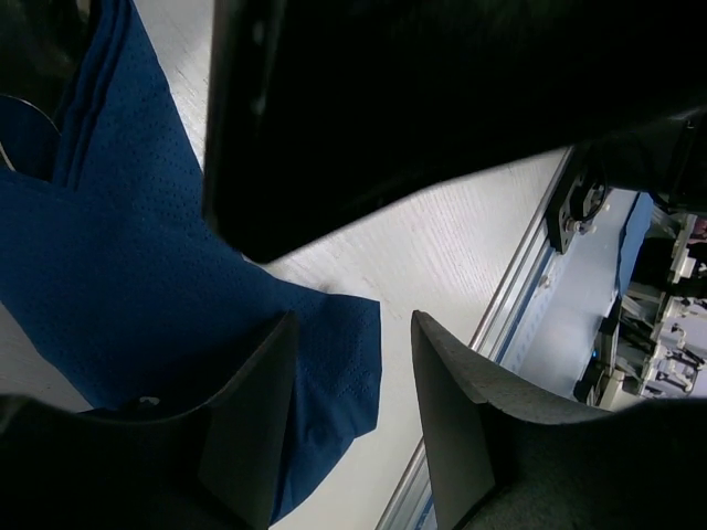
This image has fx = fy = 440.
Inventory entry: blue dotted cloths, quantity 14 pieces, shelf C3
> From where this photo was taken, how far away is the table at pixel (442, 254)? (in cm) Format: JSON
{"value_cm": 23.7}
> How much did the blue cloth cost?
The photo can't tell me that.
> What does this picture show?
It shows a close view from a gripper's camera of a dark blue cloth on a pale table, partly hidden by a large black object.
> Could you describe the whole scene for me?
A dark blue cloth with a pattern of tiny dots lies on a pale, lightly streaked tabletop, with the gripper's dark fingers reaching in from the bottom. A large black shape blocks much of the upper part of the view. Past the table's metal edge on the right, there is a cluttered background with various pieces of equipment.
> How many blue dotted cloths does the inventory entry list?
14 pieces
